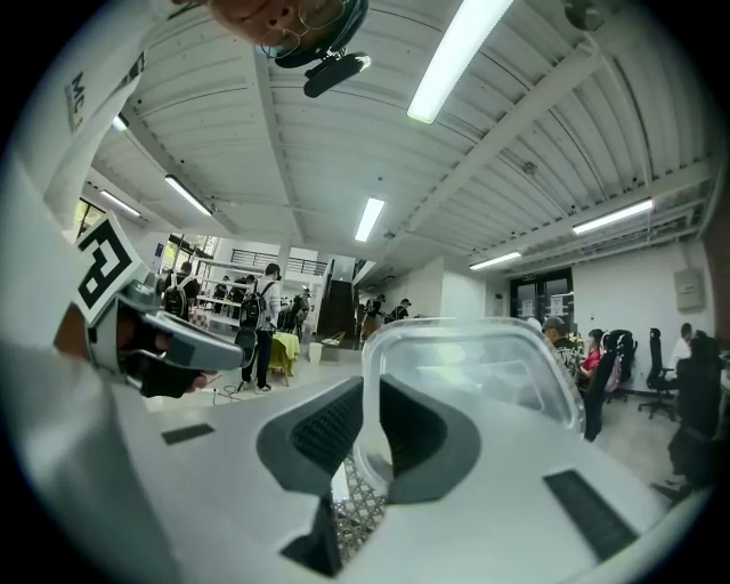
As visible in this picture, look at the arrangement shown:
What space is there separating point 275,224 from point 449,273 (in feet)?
13.55

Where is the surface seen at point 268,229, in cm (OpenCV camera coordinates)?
(-249.1, -144.8, 366.8)

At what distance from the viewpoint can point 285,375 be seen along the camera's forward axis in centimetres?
222.2

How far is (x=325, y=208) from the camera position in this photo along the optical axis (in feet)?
8.96

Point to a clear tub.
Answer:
(479, 366)

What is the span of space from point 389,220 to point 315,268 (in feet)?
10.45

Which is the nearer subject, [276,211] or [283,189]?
[283,189]

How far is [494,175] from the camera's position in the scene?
1.53m

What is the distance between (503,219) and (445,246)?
4.087 feet

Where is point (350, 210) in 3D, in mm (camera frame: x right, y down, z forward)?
(-353, -1341, 2739)

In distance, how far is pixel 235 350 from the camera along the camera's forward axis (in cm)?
13.9

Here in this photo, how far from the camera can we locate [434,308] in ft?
12.71

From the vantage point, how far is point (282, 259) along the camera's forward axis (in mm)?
3865

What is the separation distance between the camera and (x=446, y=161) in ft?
5.02

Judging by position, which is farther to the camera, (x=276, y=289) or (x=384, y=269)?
(x=384, y=269)

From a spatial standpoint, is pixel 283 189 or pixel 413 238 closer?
pixel 283 189

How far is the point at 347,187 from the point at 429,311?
320.4 cm

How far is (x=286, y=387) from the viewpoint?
6.801 ft
